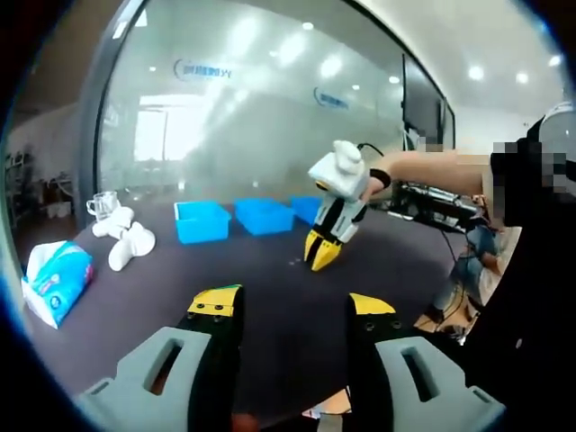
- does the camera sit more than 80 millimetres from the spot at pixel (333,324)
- Yes
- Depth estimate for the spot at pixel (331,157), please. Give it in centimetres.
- Roughly 26.7 centimetres
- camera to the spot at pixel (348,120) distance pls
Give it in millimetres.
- Roughly 969 millimetres
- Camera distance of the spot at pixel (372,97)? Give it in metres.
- Roughly 1.032 metres
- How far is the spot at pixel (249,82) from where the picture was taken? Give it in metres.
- Roughly 0.642 metres
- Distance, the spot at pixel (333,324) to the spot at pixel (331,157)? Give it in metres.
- Roughly 0.222 metres
